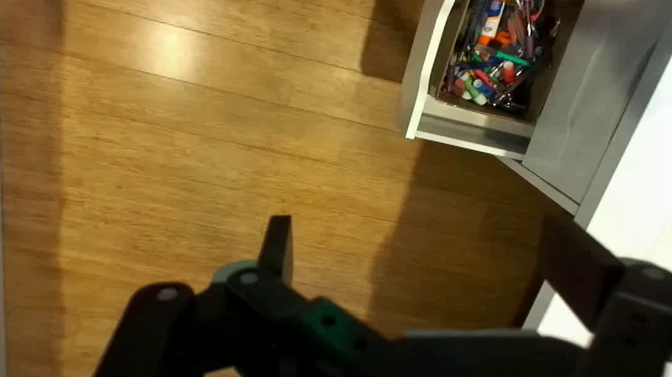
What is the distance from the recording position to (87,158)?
1.267m

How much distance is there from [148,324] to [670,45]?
0.658 m

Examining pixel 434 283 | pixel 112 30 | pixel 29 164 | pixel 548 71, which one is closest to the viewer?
pixel 548 71

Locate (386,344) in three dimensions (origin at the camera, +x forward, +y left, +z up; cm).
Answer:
(8.7, -0.9, -2.9)

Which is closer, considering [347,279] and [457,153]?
[457,153]

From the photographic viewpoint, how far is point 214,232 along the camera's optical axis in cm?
138.1

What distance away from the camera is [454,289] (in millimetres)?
1524

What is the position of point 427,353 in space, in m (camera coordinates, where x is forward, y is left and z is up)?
(0.090, -0.018, -0.032)

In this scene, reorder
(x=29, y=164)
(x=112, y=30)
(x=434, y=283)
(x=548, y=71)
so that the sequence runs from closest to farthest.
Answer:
(x=548, y=71) → (x=112, y=30) → (x=29, y=164) → (x=434, y=283)

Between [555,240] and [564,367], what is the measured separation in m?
0.070

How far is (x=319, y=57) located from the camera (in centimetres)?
121.3

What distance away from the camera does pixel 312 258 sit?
144.3 cm

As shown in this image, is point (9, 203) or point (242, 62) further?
point (9, 203)

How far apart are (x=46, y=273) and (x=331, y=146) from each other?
0.956 m

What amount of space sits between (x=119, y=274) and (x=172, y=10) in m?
0.805

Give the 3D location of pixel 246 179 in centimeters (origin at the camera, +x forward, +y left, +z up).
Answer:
(132.5, 26.0, 2.7)

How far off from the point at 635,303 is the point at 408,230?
134.7 centimetres

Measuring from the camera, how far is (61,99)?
1205 millimetres

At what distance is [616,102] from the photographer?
0.633m

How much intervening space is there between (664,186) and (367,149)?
80.0 cm

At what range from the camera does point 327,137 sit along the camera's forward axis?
129.7 cm

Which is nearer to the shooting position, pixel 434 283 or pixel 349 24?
pixel 349 24

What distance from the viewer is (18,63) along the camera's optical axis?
45.98 inches
